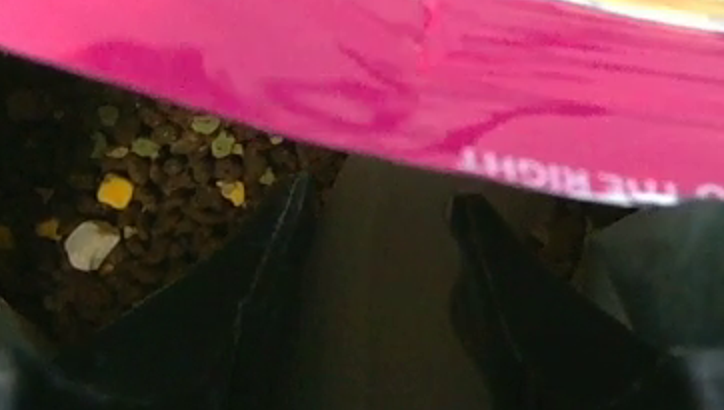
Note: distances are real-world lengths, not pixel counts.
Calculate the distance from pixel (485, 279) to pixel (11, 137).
20.5 centimeters.
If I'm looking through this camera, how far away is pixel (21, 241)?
26.1 centimeters.
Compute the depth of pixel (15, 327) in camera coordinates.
24.5 centimeters.
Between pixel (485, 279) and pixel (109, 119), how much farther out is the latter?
15.7 centimeters.
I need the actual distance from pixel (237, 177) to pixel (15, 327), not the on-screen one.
7.2 centimeters.
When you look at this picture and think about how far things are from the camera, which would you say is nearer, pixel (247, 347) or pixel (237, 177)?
Pixel (247, 347).
